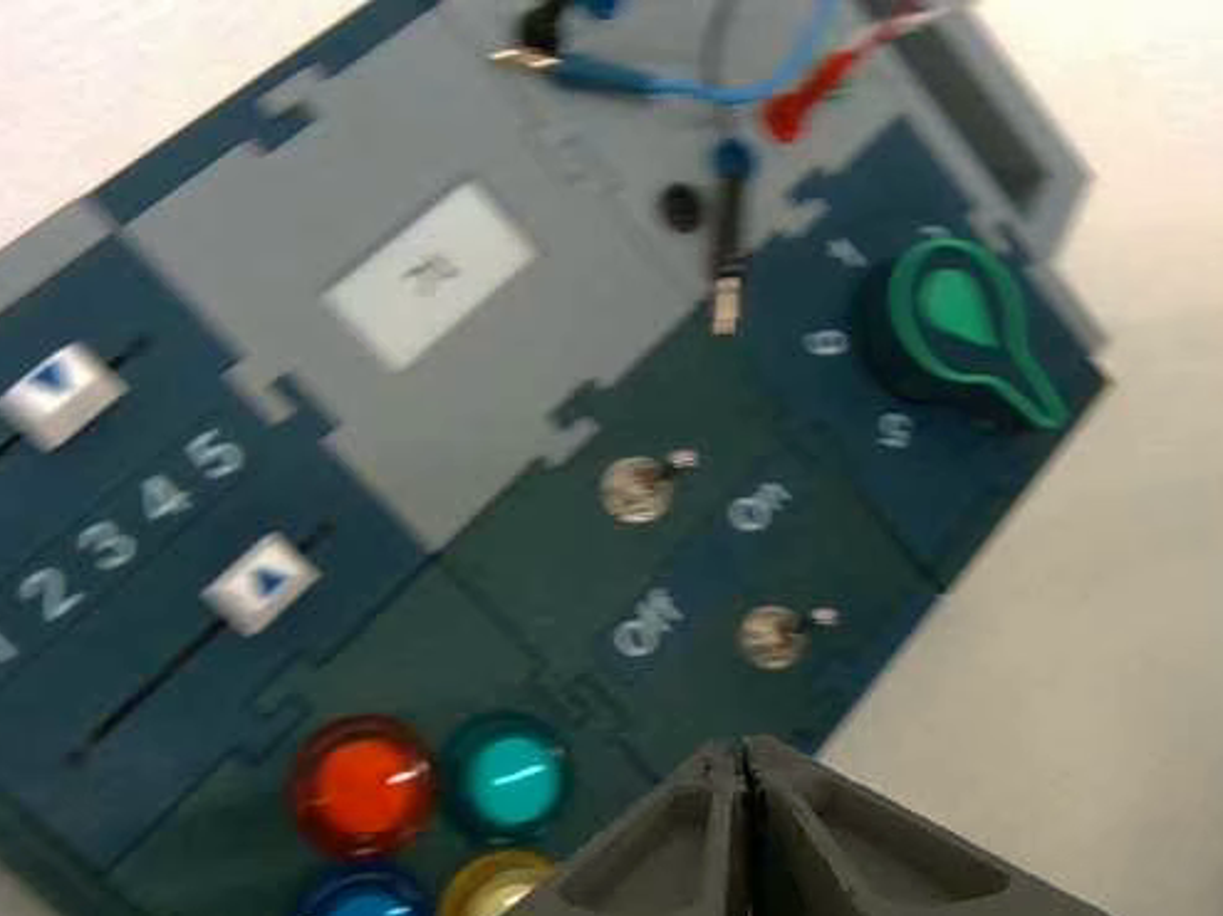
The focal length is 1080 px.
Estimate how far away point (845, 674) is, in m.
0.300
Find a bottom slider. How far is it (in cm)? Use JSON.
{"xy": [266, 587], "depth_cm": 22.8}
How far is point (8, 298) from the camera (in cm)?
22.7
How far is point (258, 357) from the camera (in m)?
0.246
